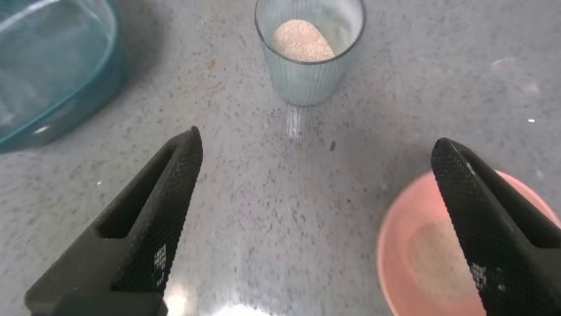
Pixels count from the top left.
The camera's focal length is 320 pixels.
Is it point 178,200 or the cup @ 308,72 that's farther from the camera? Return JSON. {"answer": "cup @ 308,72"}
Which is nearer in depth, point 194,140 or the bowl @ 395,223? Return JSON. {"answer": "point 194,140"}
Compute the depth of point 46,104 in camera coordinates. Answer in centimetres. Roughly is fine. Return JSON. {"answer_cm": 34}
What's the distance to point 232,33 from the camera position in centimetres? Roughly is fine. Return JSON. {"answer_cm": 36}
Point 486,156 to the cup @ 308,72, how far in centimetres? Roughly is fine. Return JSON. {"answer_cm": 21}
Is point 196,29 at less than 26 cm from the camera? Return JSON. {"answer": false}
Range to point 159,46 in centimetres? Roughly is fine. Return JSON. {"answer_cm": 36}
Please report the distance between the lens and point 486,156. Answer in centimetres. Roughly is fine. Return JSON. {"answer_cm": 32}
